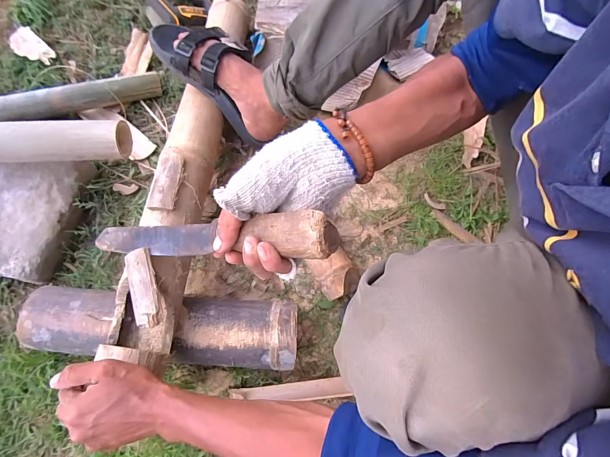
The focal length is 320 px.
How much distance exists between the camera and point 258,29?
0.627m

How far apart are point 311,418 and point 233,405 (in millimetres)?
85

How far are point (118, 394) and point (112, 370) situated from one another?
0.027m

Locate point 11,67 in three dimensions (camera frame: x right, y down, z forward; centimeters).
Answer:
(-61.7, -33.9, 65.5)

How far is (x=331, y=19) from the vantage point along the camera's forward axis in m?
0.443

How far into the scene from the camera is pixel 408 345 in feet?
0.544

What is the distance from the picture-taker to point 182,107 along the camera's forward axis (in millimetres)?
583

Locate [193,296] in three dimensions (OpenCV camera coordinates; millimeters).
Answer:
(-194, 118, 545)

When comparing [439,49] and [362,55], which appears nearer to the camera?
[362,55]

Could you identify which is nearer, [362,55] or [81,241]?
[362,55]

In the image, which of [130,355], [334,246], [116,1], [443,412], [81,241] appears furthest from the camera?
[116,1]

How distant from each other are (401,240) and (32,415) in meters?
0.711

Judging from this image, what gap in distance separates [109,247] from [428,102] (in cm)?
48.5

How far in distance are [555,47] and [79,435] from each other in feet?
1.815

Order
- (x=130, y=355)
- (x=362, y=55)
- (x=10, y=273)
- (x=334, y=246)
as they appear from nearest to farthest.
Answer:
(x=334, y=246)
(x=130, y=355)
(x=362, y=55)
(x=10, y=273)

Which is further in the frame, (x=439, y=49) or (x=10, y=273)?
(x=439, y=49)

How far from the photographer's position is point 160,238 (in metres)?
0.413

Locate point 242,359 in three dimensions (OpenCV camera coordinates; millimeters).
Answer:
(-94, 195, 472)

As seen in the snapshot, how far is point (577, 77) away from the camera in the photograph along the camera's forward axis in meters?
0.225

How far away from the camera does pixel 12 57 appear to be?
0.659 meters

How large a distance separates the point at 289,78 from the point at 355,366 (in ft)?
1.501

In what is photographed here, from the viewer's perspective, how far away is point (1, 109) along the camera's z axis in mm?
572

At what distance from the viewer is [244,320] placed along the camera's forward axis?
1.558 ft
